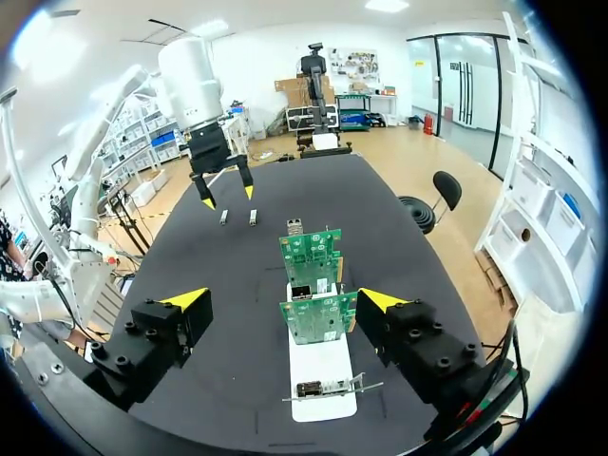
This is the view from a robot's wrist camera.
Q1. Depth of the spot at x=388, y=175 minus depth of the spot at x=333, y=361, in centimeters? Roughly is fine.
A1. 181 centimetres behind.

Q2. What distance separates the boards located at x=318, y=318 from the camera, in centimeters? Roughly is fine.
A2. 17 centimetres, roughly.

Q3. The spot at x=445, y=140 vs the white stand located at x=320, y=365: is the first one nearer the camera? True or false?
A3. false

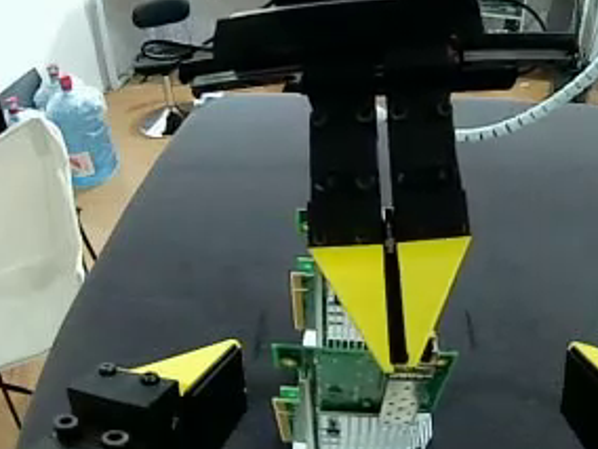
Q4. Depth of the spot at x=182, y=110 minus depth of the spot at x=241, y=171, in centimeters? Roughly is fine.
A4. 182 centimetres behind.

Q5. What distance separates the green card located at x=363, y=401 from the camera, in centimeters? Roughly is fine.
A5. 17 centimetres, roughly.

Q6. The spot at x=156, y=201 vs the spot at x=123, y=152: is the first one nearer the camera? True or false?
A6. true

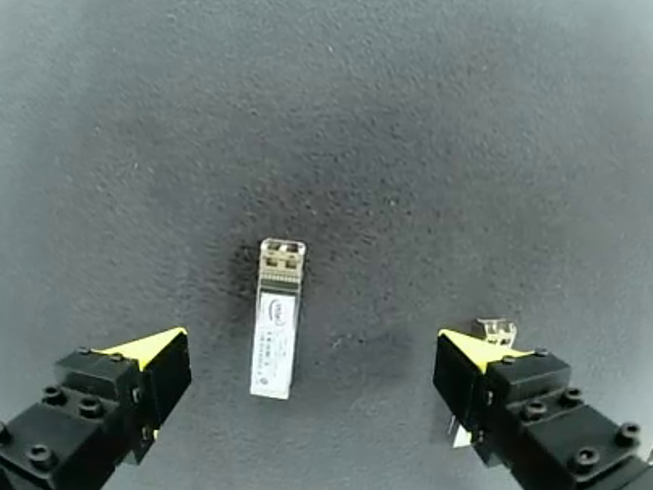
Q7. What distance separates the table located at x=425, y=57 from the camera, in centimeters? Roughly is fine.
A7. 11 centimetres, roughly.

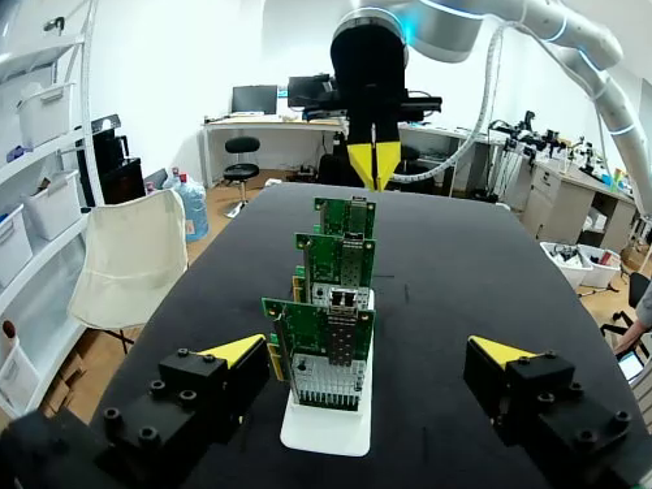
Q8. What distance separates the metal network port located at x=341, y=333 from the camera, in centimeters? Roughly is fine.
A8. 14 centimetres, roughly.

